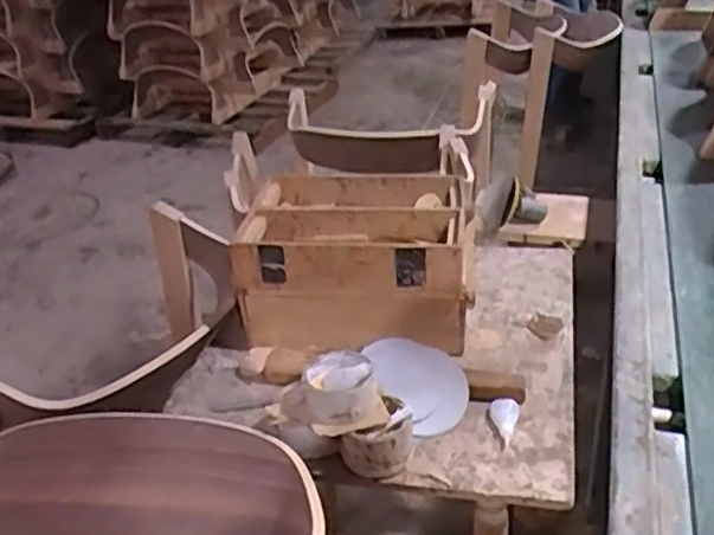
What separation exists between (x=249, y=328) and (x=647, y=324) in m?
0.57

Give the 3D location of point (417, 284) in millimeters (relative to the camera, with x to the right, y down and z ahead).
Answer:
(82, 23, 1010)

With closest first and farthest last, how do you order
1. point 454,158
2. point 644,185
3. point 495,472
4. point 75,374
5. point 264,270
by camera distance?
point 495,472
point 264,270
point 644,185
point 454,158
point 75,374

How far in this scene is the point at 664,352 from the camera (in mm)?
999

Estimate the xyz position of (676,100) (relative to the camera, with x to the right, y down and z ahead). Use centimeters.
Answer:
(82.3, -43.1, 191.3)

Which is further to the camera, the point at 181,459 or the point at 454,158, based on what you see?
the point at 454,158

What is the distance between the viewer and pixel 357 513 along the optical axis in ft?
5.06

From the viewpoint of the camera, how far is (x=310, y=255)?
101.2cm

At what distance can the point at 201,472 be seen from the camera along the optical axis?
89.6cm

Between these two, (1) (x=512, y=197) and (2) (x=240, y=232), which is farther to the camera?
(1) (x=512, y=197)

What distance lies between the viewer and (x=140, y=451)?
908 millimetres

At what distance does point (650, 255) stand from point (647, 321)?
0.641 feet

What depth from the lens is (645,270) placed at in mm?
1157

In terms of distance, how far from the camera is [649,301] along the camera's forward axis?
3.560 feet

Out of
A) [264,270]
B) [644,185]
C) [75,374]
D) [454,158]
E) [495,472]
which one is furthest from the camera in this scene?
[75,374]

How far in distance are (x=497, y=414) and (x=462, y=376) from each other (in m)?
0.07

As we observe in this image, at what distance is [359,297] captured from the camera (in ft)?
3.43

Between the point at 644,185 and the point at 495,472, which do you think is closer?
the point at 495,472

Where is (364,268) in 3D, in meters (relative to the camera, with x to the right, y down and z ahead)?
(0.010, 0.001, 1.013)

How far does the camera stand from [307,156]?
6.920 ft

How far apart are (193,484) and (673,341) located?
65.7 cm

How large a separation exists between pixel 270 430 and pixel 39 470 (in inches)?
10.91

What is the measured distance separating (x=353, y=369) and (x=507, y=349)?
293 millimetres
